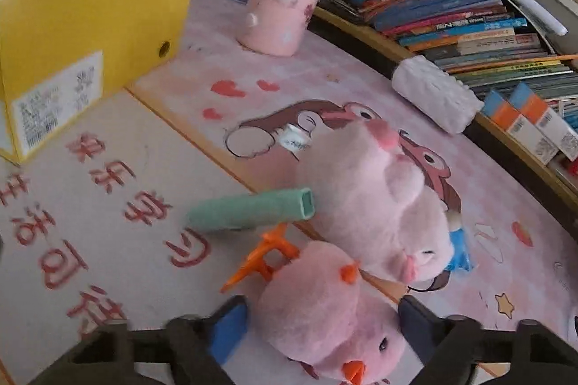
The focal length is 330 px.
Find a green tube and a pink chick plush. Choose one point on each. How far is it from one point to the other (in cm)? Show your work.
Green tube: pixel (290, 205), depth: about 15.6 cm
Pink chick plush: pixel (315, 313), depth: about 12.9 cm
Difference in the image plane: about 4.6 cm
Depth difference = 15.6 - 12.9 = 2.7 cm
Total distance = sqrt(difference in the image plane^2 + depth difference^2) = sqrt(4.6^2 + 2.7^2) = 5.3 cm
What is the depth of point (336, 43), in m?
0.528
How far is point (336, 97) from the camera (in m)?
0.361
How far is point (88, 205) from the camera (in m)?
0.161
